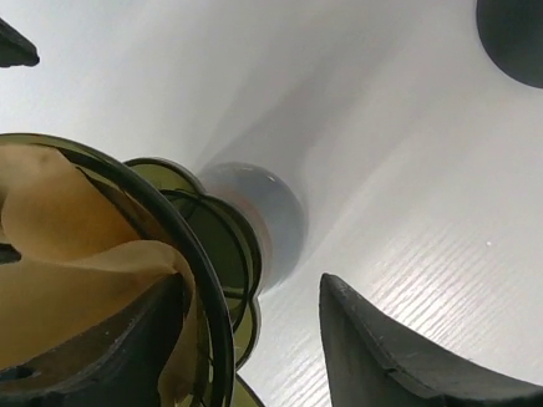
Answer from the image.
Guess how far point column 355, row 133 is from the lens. ~29.9cm
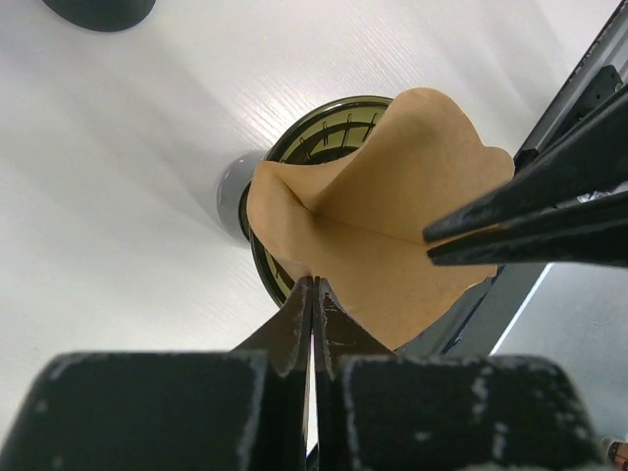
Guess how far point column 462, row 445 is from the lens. ~2.9cm
